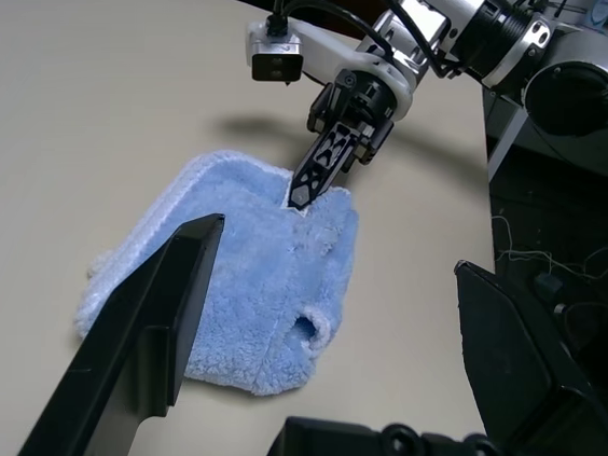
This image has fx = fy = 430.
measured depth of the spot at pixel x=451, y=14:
0.324 m.
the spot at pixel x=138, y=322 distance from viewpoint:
0.074 m.
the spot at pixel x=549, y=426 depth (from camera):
0.079 m.
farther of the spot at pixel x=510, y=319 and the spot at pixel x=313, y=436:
The spot at pixel x=510, y=319.
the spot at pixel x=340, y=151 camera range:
0.308 m.
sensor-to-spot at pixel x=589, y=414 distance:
0.073 m.
